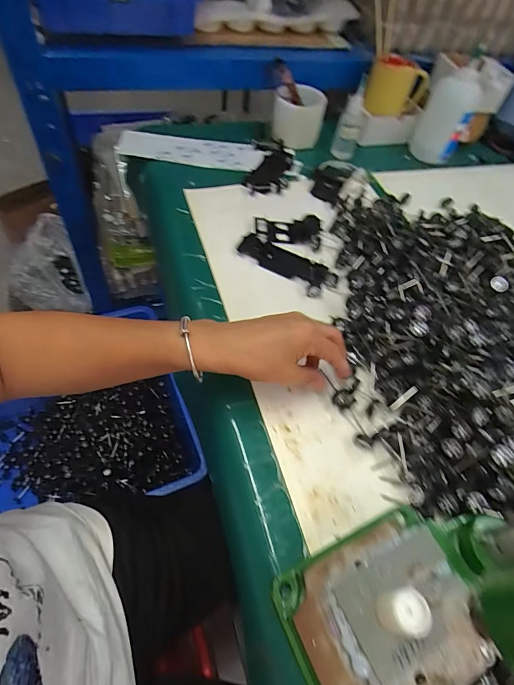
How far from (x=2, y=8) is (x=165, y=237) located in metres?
0.418

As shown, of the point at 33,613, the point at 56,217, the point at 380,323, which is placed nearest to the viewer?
the point at 33,613

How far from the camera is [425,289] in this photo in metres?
0.461

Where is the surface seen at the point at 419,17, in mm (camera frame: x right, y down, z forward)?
(302, -607, 710)

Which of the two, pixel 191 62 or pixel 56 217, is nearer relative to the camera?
pixel 191 62

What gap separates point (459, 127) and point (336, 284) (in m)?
0.413

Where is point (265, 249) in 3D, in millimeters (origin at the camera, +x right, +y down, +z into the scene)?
(12, -129, 528)

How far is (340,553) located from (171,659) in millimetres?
397

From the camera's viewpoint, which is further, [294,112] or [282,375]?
[294,112]

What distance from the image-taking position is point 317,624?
269 mm

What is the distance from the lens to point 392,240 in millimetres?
548

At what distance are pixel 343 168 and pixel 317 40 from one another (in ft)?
0.814

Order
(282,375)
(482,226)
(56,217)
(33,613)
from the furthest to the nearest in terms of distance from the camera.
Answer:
(56,217) > (482,226) > (282,375) > (33,613)

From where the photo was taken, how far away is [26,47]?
1.960 feet

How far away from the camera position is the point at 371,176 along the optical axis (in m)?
0.647

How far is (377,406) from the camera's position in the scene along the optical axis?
0.397m

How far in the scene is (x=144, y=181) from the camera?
646 mm

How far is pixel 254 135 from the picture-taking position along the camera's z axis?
0.670 meters

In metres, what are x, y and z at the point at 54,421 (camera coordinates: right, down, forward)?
(-0.584, 0.227, 1.099)

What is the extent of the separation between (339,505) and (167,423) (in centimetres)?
81.1

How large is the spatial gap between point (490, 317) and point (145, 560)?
524 millimetres

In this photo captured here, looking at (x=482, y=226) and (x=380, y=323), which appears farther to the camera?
(x=482, y=226)

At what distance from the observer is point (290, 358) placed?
349 mm
